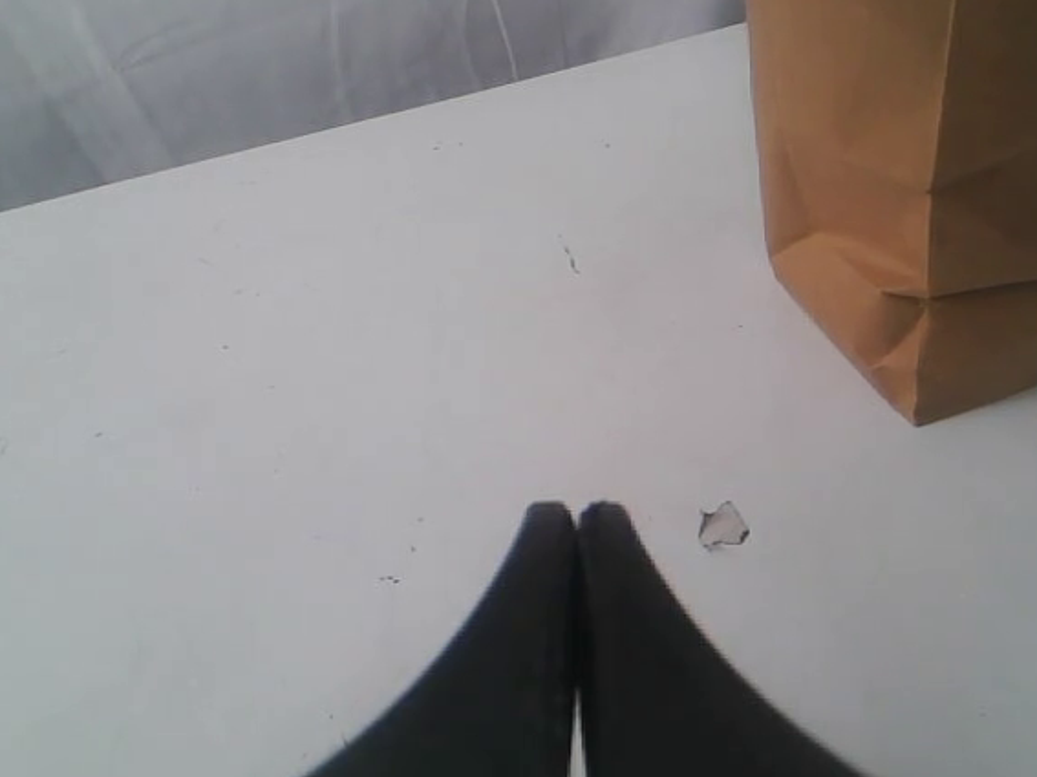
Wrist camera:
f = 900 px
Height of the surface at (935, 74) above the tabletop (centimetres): 17.6
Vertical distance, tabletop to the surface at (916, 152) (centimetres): 14.4
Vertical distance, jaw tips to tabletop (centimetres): 21.9
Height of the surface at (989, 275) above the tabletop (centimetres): 8.3
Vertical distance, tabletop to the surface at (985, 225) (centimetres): 11.0
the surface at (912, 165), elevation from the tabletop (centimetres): 13.7
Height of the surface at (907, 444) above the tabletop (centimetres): 0.0
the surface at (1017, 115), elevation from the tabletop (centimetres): 15.4
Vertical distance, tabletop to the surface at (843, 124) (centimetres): 13.6
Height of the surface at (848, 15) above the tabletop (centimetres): 18.3
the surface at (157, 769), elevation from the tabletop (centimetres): 0.0
